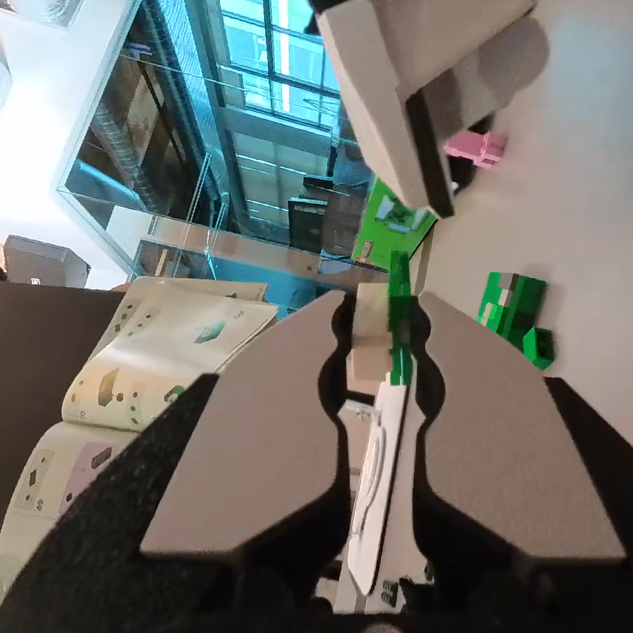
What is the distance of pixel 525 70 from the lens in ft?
0.51

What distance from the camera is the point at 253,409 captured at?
8.8cm

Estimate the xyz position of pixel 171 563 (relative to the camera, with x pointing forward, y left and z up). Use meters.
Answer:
(0.064, 0.019, -0.033)

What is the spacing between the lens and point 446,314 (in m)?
0.11

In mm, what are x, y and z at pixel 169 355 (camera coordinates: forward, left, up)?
(499, 145, -42)

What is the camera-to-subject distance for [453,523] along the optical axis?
6.5 centimetres

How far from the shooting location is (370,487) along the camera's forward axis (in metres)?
0.47

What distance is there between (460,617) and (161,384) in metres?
0.45

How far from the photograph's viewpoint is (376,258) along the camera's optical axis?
648 mm

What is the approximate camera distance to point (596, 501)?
0.06 metres

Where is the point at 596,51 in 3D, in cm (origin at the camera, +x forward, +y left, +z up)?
(20.8, -13.4, 12.5)

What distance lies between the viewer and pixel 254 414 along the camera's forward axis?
0.285ft

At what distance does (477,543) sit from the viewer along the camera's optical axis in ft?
0.21
